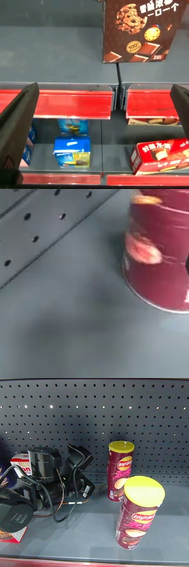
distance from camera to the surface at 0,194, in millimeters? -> 185 millimetres.
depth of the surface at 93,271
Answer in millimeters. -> 236 millimetres.
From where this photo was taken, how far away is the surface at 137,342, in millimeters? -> 209 millimetres.
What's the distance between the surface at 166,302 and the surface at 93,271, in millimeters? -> 49 millimetres.
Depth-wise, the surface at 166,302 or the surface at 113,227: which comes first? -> The surface at 166,302.
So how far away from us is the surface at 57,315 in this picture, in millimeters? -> 220 millimetres.
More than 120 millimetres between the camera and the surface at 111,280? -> Yes.
